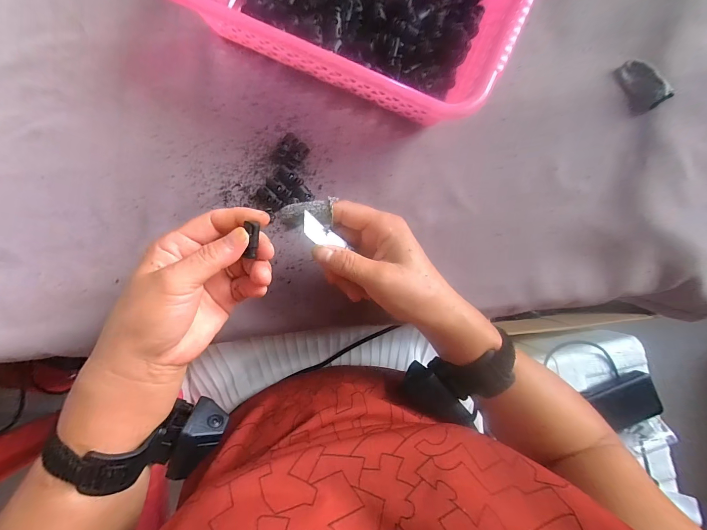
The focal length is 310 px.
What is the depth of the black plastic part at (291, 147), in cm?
32.4
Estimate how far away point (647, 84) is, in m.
0.338
